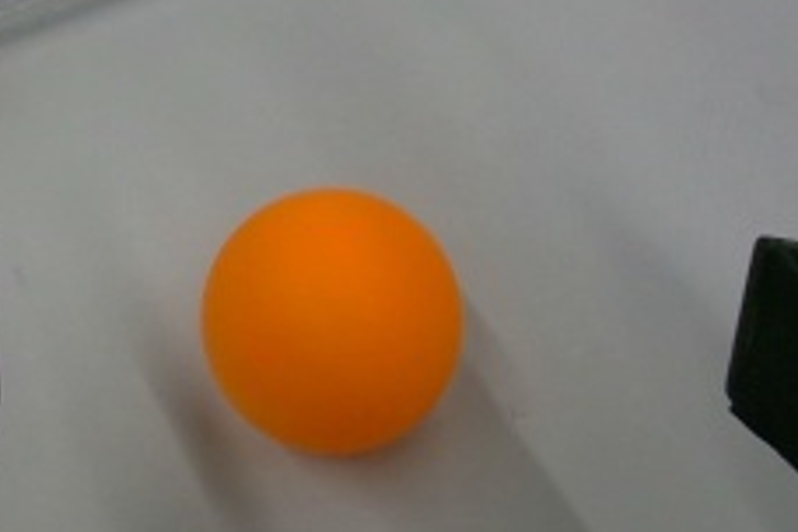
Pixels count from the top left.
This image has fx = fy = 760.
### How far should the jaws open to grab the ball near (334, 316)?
3.8 cm

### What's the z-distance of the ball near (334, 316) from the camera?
10.2 cm

